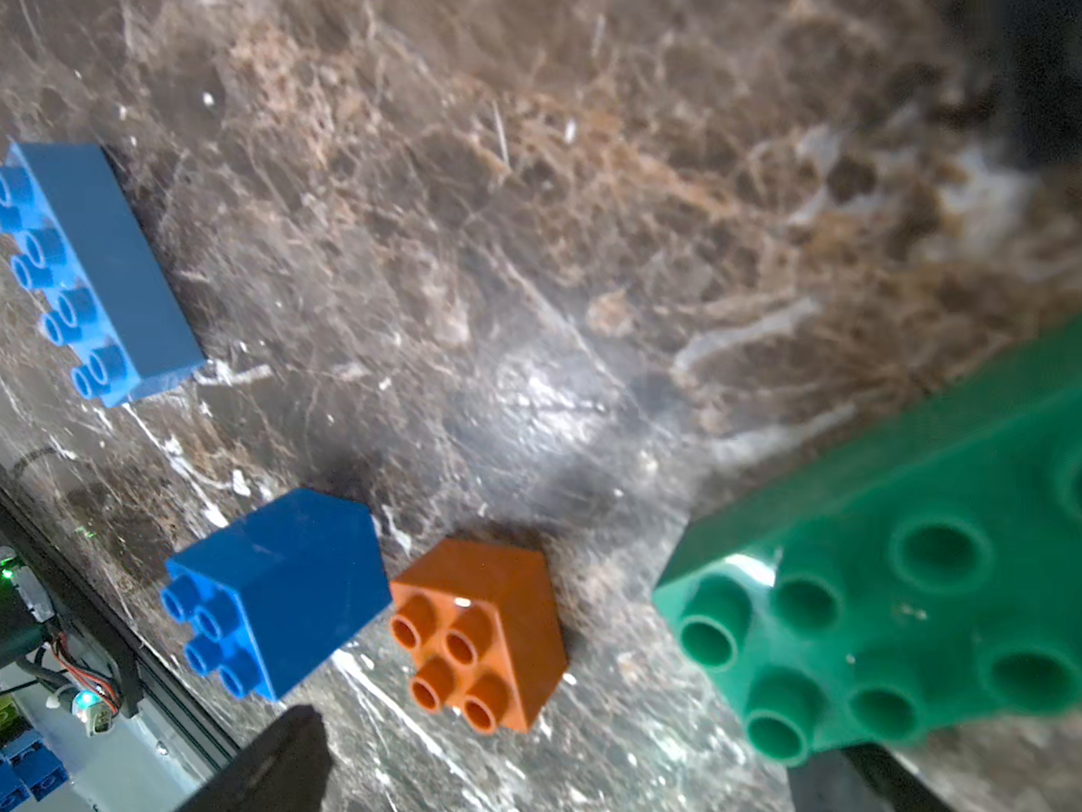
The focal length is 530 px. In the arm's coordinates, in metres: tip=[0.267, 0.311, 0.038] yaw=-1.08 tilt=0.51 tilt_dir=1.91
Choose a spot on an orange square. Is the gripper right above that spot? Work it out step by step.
Orange square: at (477, 634)
Spot straight below the gripper: (624, 632)
Gap right in the picture: about -0.023 m
Gap up in the picture: about 0.006 m
Picture right, in the arm's axes = (cos(yaw), sin(yaw)) = (cos(-1.08), sin(-1.08)) = (0.471, -0.882)
Picture up, in the arm's axes = (-sin(yaw), cos(yaw)) = (0.882, 0.471)
Move = gap right * picture right + gap up * picture up = -0.023 * (0.471, -0.882) + 0.006 * (0.882, 0.471) = (-0.006, 0.023) m
Goal = tip + move = (0.267, 0.311) + (-0.006, 0.023) = (0.261, 0.334) m
Distance to move = sqrt((-0.006)^2 + 0.023^2) = 0.024 m
Lined up (within 0.02 m)? 0.024 >= 0.02, so no
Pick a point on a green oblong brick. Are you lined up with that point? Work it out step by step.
Green oblong brick: at (992, 550)
Spot straight below the gripper: (624, 632)
Gap right in the picture: about 0.050 m
Gap up in the picture: about 0.051 m
Picture right, in the arm's axes = (cos(yaw), sin(yaw)) = (cos(-1.08), sin(-1.08)) = (0.471, -0.882)
Picture up, in the arm's axes = (-sin(yaw), cos(yaw)) = (0.882, 0.471)
Move = gap right * picture right + gap up * picture up = 0.050 * (0.471, -0.882) + 0.051 * (0.882, 0.471) = (0.069, -0.020) m
Goal = tip + move = (0.267, 0.311) + (0.069, -0.020) = (0.336, 0.291) m
Distance to move = sqrt(0.069^2 + (-0.020)^2) = 0.072 m
Lined up (within 0.02 m)? 0.072 >= 0.02, so no
